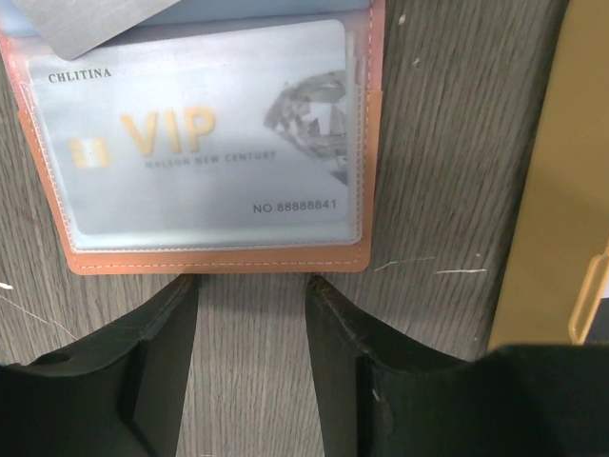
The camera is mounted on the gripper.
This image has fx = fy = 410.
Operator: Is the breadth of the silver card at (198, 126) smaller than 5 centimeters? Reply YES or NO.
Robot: NO
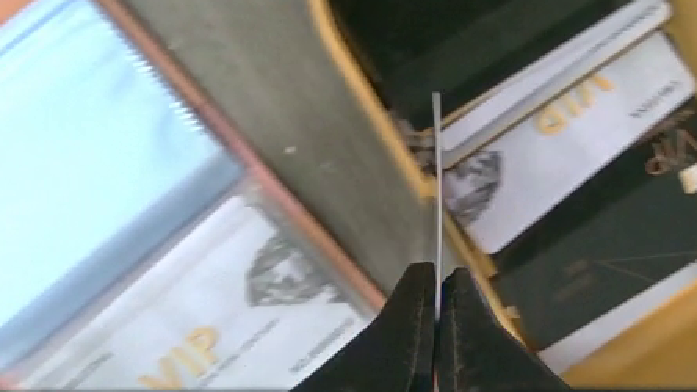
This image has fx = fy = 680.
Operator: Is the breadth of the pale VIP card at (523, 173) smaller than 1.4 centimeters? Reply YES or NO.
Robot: NO
